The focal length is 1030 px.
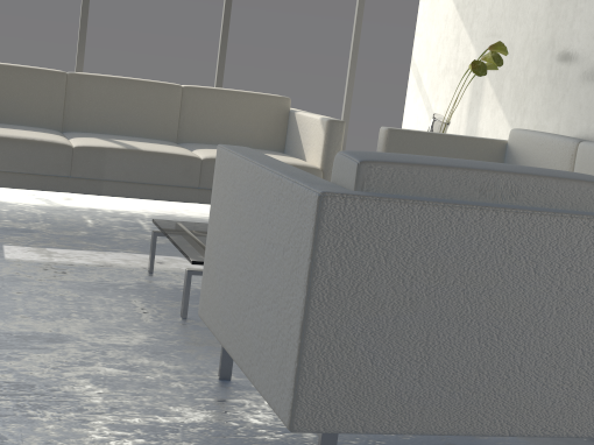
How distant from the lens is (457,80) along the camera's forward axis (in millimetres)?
5808

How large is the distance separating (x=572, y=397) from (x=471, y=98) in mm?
3788

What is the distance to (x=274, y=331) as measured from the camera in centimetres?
197

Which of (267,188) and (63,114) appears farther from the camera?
(63,114)

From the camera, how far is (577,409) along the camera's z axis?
6.62 ft

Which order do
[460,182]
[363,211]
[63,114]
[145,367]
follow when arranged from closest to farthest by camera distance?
1. [363,211]
2. [460,182]
3. [145,367]
4. [63,114]

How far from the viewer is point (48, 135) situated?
451 cm

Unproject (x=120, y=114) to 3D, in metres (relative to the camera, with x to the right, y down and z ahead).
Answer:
(-0.86, -0.53, 5.02)

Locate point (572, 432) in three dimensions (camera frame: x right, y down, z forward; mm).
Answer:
(533, 408, 2025)

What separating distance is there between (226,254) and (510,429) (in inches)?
29.6

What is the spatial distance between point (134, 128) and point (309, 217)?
132 inches

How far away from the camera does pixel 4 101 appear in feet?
15.9

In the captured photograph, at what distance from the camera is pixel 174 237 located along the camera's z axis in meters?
3.48

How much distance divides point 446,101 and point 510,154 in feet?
4.14

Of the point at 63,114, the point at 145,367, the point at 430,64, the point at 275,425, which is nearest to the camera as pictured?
the point at 275,425

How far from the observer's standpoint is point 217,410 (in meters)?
2.38

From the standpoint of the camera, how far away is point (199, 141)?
517 centimetres

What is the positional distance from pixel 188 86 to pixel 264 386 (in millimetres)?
3303

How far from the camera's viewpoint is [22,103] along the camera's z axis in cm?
487

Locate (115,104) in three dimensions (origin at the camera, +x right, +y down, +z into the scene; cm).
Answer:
(-88, -58, 501)

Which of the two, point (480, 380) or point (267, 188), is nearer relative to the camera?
point (480, 380)

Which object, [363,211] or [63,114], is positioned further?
[63,114]

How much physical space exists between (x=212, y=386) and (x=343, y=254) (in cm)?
87
